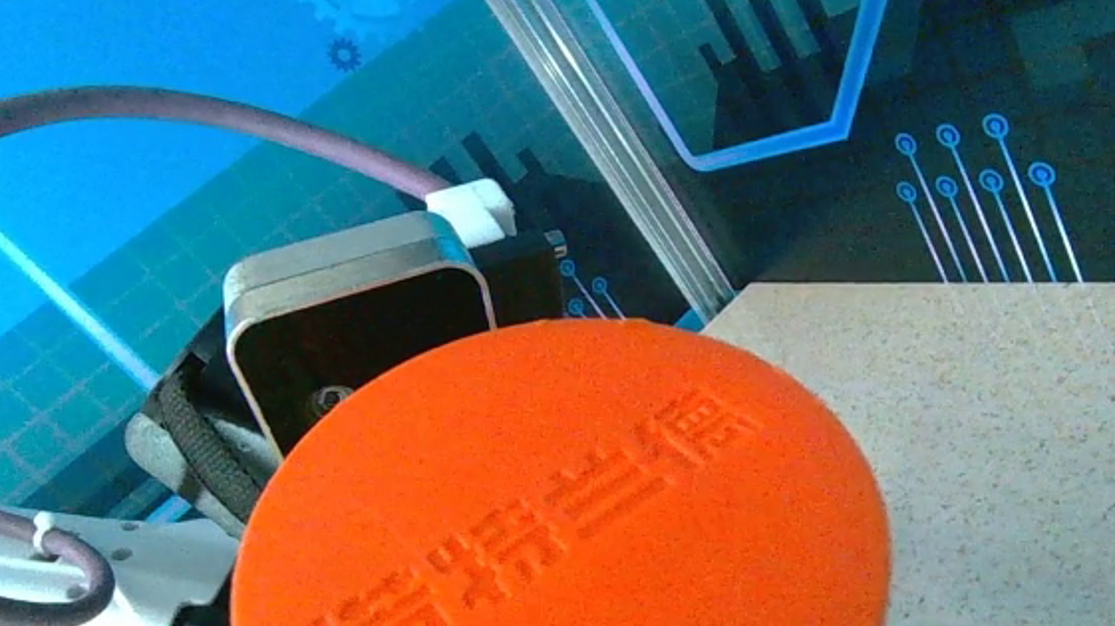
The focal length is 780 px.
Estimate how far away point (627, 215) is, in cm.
87.9
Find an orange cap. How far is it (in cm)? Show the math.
Location: (561, 579)
Opposite edges: (233, 596), (885, 596)
Size in the image = 885 - 233 = 652 px
Real size ≈ 4.8 cm
Distance = focal length × real size / size in the image = 780 × 4.8 / 652 = 5.7 cm
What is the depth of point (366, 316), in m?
0.12
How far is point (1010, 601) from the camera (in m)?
0.38
